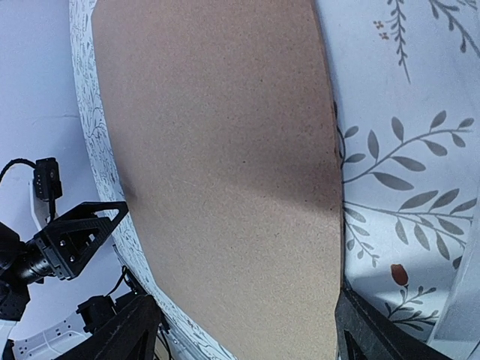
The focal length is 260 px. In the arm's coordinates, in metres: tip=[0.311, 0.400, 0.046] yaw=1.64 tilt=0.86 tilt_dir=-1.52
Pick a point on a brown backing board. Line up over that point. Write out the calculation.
Brown backing board: pixel (215, 86)
Spot straight below the gripper: (296, 270)
Offset right in the image ≈ -0.054 m
Offset up in the image ≈ 0.079 m
Image right, in the arm's axes = (cos(yaw), sin(yaw)) = (cos(1.64), sin(1.64)) = (-0.069, 0.998)
Image up, in the arm's axes = (-sin(yaw), cos(yaw)) = (-0.998, -0.069)
Move = offset right × image right + offset up × image up = -0.054 × (-0.069, 0.998) + 0.079 × (-0.998, -0.069) = (-0.075, -0.059) m
Target = tip + move = (0.311, 0.400) + (-0.075, -0.059) = (0.236, 0.341) m
Length of the move = √((-0.075)² + (-0.059)²) = 0.095 m
Lined up before moving (within 0.02 m)? 0.095 ≥ 0.02, so no
